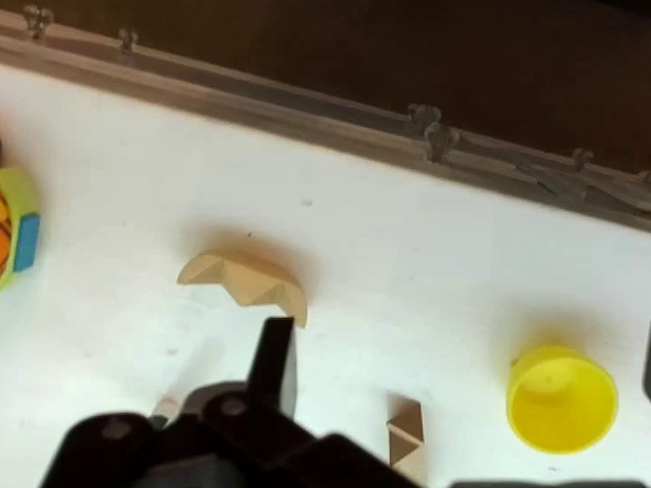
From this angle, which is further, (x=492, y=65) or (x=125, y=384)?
(x=492, y=65)

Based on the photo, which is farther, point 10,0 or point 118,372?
point 10,0

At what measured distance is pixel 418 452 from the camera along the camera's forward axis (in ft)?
1.228

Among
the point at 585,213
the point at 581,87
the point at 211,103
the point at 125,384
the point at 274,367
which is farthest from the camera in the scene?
the point at 581,87

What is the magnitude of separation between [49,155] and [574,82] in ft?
3.121

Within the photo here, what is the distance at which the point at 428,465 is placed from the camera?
0.397 meters

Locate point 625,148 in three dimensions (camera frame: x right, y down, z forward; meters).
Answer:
(0.518, -0.165, 1.117)

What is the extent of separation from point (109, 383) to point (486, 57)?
89.7 centimetres

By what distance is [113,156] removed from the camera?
1.195ft

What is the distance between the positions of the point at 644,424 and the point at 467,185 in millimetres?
178

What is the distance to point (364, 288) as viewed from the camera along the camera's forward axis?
1.218 ft

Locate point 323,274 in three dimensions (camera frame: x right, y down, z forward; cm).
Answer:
(-0.1, 1.8, 37.2)

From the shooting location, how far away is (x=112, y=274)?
0.382m

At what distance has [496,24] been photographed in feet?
3.548

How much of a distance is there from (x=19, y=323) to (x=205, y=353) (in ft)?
0.365

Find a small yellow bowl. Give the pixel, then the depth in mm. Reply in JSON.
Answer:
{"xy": [562, 399], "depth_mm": 355}

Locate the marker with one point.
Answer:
(165, 410)

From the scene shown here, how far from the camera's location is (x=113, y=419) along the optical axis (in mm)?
109

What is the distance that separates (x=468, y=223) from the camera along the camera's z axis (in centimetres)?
35.6
